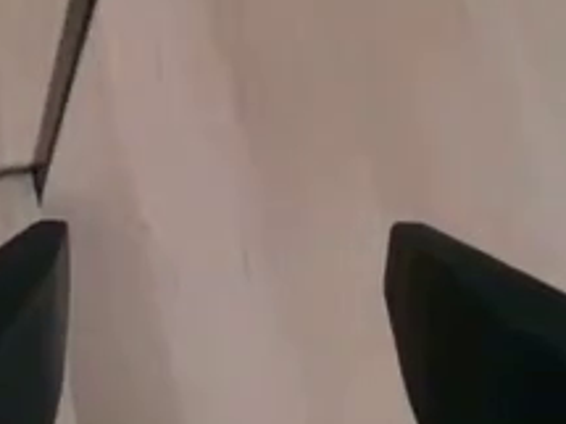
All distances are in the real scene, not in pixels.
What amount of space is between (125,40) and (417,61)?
0.412 feet

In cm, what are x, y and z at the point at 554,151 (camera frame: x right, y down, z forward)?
(11.2, -2.7, 38.2)

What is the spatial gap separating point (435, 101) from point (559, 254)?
0.08 m

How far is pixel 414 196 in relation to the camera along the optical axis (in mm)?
353

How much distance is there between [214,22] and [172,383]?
0.14m

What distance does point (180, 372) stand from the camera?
11.89 inches

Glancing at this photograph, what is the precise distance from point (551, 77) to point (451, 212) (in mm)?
85

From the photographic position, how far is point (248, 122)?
33.7cm

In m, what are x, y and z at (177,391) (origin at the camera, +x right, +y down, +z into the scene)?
(-0.037, 0.062, 0.300)

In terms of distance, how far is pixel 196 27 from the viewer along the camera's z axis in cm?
34.0

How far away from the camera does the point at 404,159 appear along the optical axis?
14.01 inches

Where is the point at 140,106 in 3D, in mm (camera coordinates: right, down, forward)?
(-55, -40, 323)

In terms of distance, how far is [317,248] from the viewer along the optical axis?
332 millimetres

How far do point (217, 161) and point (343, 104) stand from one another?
6.1cm

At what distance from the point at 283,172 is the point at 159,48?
6.9 cm

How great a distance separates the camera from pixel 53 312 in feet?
0.32

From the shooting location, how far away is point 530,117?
0.38 metres

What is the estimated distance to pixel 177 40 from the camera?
0.34 metres
